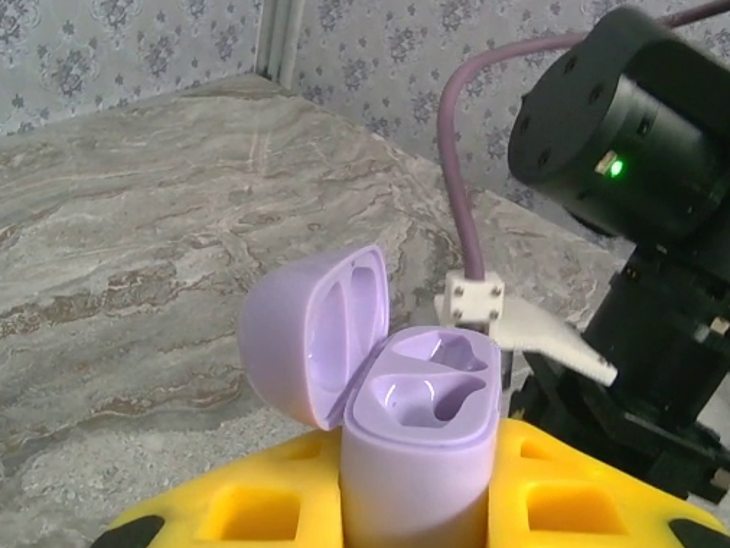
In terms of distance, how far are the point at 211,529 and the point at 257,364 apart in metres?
0.019

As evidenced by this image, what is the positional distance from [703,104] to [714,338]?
0.091 m

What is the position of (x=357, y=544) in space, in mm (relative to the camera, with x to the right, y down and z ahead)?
(-1, 34, 73)

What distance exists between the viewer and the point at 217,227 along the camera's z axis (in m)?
0.510

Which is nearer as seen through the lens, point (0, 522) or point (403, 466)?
point (403, 466)

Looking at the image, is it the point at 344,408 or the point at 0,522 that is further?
the point at 0,522

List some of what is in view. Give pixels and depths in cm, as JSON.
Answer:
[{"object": "lilac charging case", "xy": [420, 433], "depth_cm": 6.9}]

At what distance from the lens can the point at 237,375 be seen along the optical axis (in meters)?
0.392

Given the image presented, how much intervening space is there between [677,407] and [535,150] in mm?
119

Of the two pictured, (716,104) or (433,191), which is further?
(433,191)

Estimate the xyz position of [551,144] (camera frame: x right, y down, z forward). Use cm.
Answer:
(6.4, -4.4, 18.9)

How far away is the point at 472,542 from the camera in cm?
7.1

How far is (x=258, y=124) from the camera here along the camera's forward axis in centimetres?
67.6

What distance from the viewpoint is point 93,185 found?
51.5 centimetres

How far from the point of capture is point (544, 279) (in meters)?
0.567

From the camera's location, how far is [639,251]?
0.227m

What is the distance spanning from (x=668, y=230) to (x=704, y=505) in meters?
0.301

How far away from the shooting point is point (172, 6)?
2.161ft
